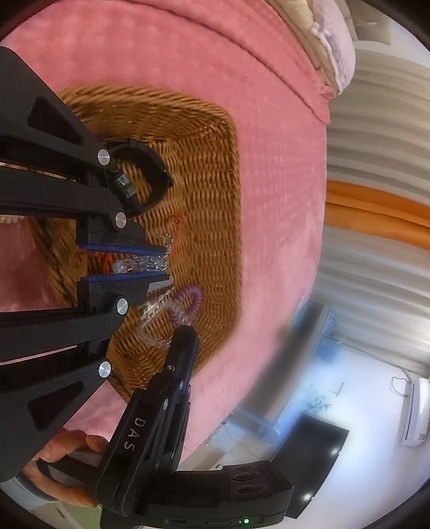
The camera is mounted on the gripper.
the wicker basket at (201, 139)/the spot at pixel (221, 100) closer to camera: wicker basket at (201, 139)
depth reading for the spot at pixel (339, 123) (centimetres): 112.8
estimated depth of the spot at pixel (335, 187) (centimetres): 143.6
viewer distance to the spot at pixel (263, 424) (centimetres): 103.6
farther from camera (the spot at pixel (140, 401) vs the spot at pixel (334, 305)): spot at pixel (334, 305)
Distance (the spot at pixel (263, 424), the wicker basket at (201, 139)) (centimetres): 153.5
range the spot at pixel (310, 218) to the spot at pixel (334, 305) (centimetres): 153.7
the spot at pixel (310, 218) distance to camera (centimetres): 79.1
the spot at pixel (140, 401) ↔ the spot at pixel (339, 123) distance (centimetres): 196.2
